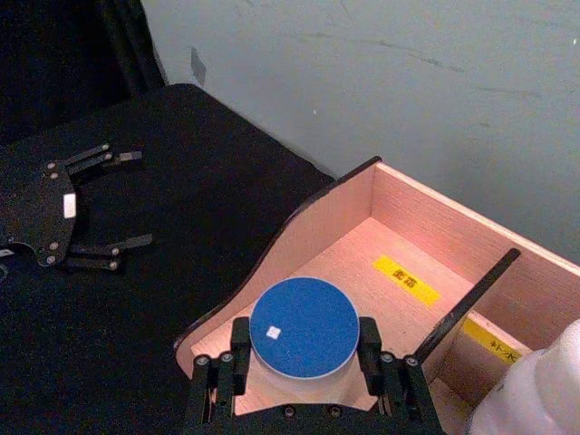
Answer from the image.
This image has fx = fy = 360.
(1) From this vantage point, how far off is the blue lid at x=303, y=326? [cm]
Solution: 15.2 cm.
(2) Before I do anything, I need to know how wide the blue lid at x=303, y=326 is. [cm]
Solution: 4.6 cm.
(3) How far apart are the blue lid at x=303, y=326 and the dark divider at x=467, y=303 in real space, point to point? [cm]
Solution: 8.9 cm.
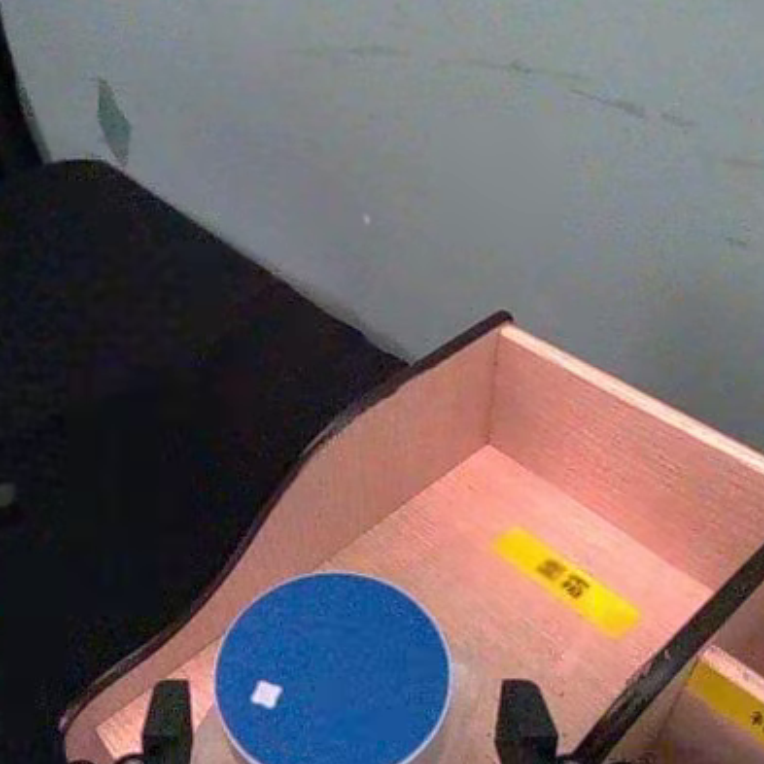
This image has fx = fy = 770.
(4) From this vantage point, how far off is the yellow label at x=566, y=580? [cm]
Solution: 24.6 cm.
(5) How far apart are the yellow label at x=566, y=580 and the blue lid at x=333, y=679 in real space, point to point? [cm]
Solution: 11.1 cm.
